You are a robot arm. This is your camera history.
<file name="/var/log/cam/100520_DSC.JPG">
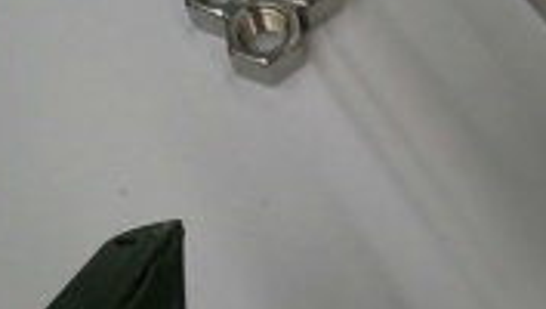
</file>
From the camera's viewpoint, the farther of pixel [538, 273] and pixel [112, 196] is pixel [112, 196].
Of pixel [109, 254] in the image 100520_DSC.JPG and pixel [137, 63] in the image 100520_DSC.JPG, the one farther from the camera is pixel [137, 63] in the image 100520_DSC.JPG.
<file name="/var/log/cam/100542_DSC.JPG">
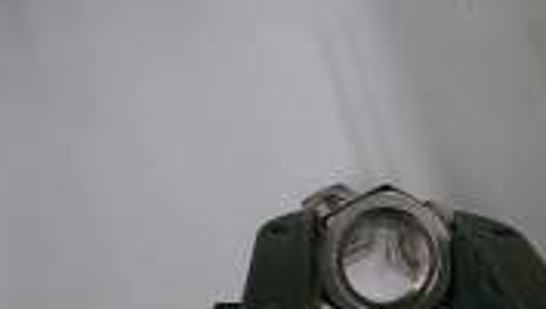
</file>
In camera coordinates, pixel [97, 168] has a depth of 21.9 centimetres.
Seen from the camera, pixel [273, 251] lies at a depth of 9.3 centimetres.
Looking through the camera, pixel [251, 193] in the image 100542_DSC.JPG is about 20.8 centimetres away.
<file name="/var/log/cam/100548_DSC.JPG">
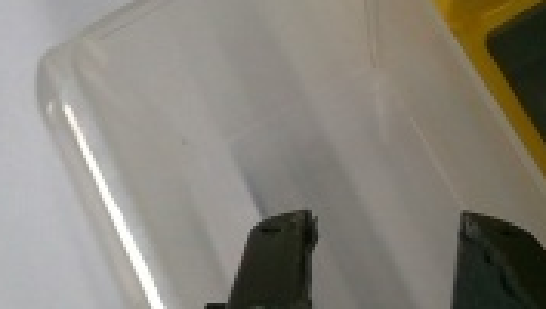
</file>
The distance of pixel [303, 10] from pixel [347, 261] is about 8.8 centimetres.
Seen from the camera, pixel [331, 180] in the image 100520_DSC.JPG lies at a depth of 18.3 centimetres.
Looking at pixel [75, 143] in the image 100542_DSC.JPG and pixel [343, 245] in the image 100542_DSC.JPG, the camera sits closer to pixel [343, 245] in the image 100542_DSC.JPG.
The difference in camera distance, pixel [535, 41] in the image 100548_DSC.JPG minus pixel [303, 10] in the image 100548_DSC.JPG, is 3.9 centimetres.
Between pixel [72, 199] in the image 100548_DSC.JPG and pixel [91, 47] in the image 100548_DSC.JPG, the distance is 11.3 centimetres.
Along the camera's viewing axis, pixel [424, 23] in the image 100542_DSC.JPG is 21.7 centimetres out.
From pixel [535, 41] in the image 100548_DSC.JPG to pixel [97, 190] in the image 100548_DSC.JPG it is 14.4 centimetres.
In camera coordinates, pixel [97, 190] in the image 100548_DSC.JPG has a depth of 14.0 centimetres.
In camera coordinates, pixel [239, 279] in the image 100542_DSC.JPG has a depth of 19.9 centimetres.
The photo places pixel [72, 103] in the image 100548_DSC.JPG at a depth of 14.0 centimetres.
